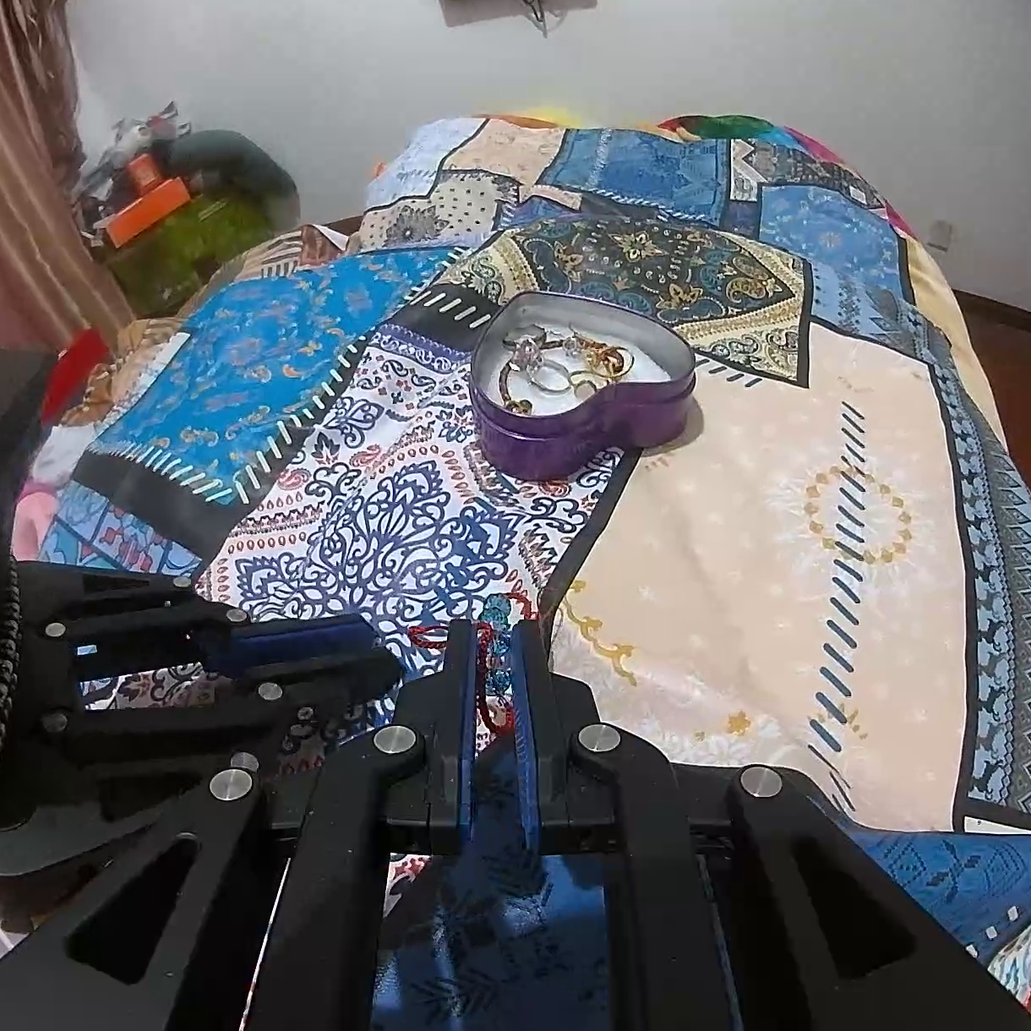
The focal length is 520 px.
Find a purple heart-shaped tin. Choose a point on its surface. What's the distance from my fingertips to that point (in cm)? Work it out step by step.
Where the fingertips would meet: pixel (486, 652), depth ≈ 12.9 cm
Purple heart-shaped tin: pixel (629, 413), depth ≈ 20.8 cm
Forward = object depth - fingertip depth = 20.8 - 12.9 = 7.9 cm
Right of the fingertips ≈ 5.9 cm
Down from the fingertips ≈ -7.6 cm
Straight-line distance = √(forward² + right² + down²) = √(7.9² + 5.9² + (-7.6)²) = 12.4 cm
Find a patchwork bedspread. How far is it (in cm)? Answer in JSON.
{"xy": [836, 585], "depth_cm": 16.4}
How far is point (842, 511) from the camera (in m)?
0.184
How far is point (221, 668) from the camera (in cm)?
14.5
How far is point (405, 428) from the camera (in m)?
0.265
